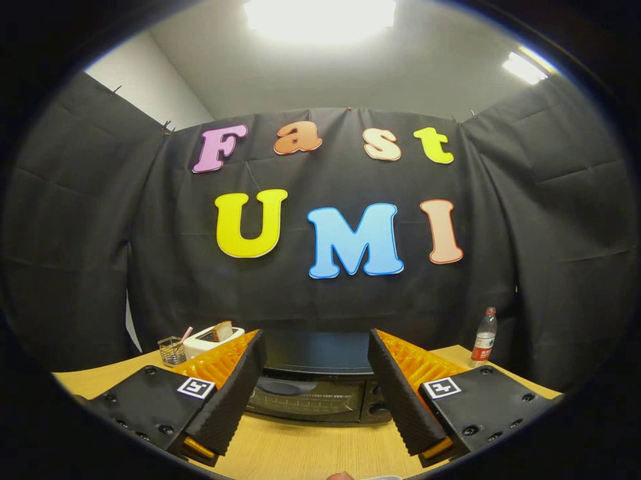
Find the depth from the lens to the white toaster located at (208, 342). Roughly 433mm.
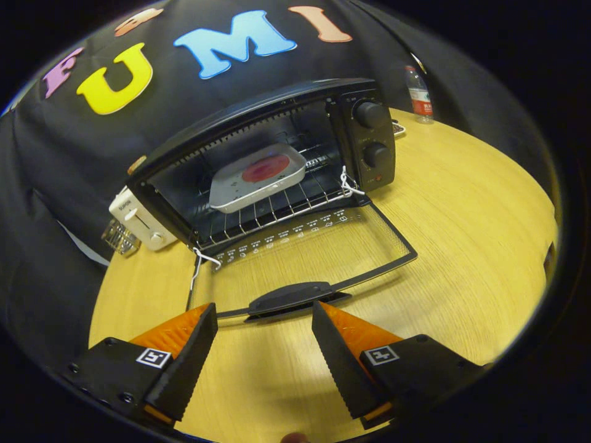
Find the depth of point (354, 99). Roughly 167mm.
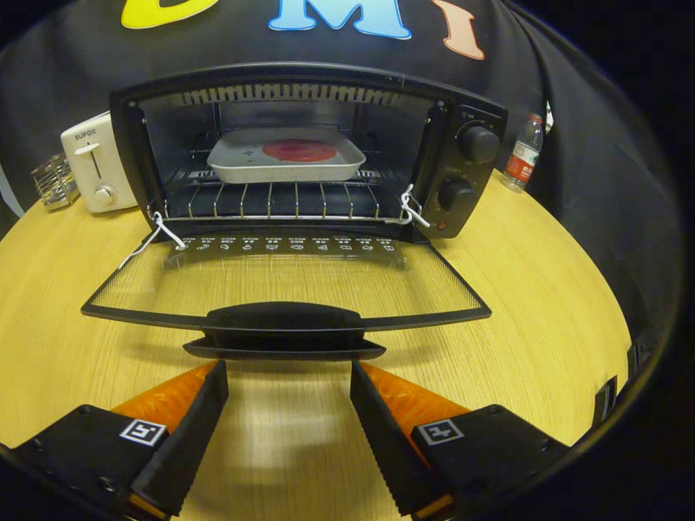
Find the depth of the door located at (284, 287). Roughly 213mm.
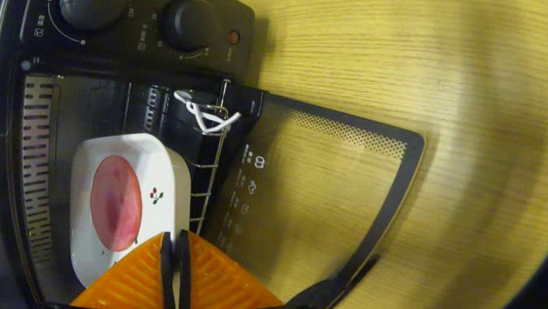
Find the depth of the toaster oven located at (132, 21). Roughly 118mm.
